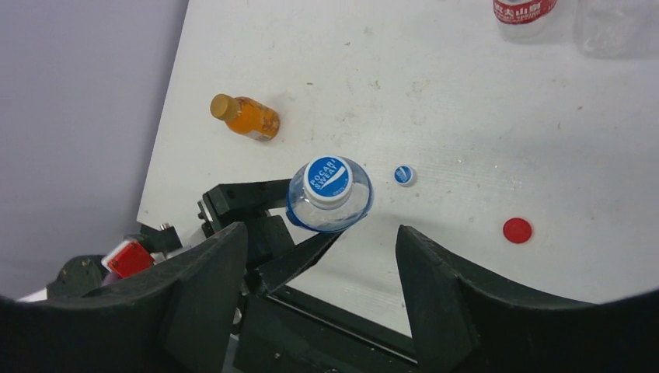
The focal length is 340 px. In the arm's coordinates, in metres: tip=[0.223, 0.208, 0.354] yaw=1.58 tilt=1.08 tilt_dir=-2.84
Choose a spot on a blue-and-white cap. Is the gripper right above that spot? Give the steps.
Blue-and-white cap: pixel (327, 177)
Going straight down, the gripper lands at: (448, 229)
Gap right in the picture: about -0.021 m
Gap up in the picture: about 0.030 m
Picture right, in the arm's axes = (cos(yaw), sin(yaw)) = (cos(1.58), sin(1.58)) = (-0.009, 1.000)
Picture up, in the arm's axes = (-sin(yaw), cos(yaw)) = (-1.000, -0.009)
Move = gap right * picture right + gap up * picture up = -0.021 * (-0.009, 1.000) + 0.030 * (-1.000, -0.009) = (-0.030, -0.021) m
New position = tip + move = (0.223, 0.208) + (-0.030, -0.021) = (0.193, 0.187) m
Distance to move = sqrt((-0.030)^2 + (-0.021)^2) = 0.037 m
Lined up (within 0.02 m)? 0.037 >= 0.02, so no
